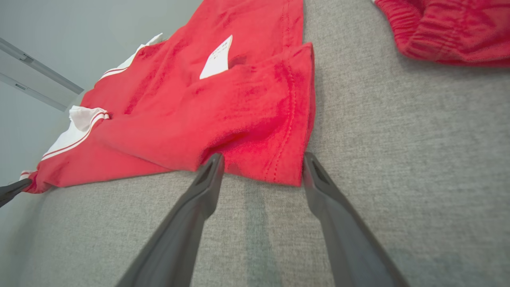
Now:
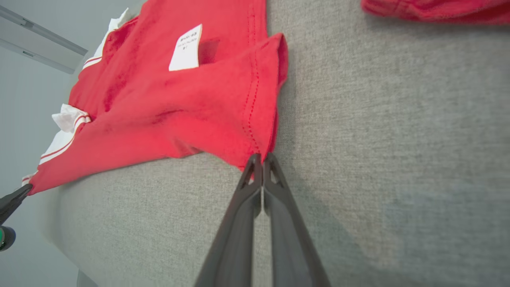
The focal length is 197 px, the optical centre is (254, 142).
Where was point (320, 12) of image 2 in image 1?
[352, 57]
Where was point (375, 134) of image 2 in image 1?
[435, 167]
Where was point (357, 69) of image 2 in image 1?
[401, 105]
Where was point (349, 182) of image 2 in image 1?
[416, 220]
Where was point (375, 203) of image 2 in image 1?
[449, 243]
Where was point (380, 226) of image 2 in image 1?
[460, 269]
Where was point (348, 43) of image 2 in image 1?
[387, 83]
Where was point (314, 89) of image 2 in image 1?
[358, 123]
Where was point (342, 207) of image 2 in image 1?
[412, 250]
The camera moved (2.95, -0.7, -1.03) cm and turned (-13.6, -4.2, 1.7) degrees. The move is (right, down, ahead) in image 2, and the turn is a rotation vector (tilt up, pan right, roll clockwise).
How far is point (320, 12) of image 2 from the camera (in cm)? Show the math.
Match in image 1: (352, 57)
Lens distortion: small
Without the rotation = (352, 57) rotated by (13.6, 4.2, -1.7) degrees = (384, -16)
Shift in x = 384 - 320 = 64 px
Pixels from centre = 384 - 254 = 130 px
Depth = (focal length × move right - pixels from centre × move ahead) / shift = (197 × 2.95 - 130 × (-1.03)) / 64 = (581.15 - (-133.9)) / 64 = 715.05 / 64 = 11.2 cm
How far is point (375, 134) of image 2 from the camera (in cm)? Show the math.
Match in image 1: (435, 167)
Lens distortion: too large to triangulate
Depth by eye ≈ 8.6 cm
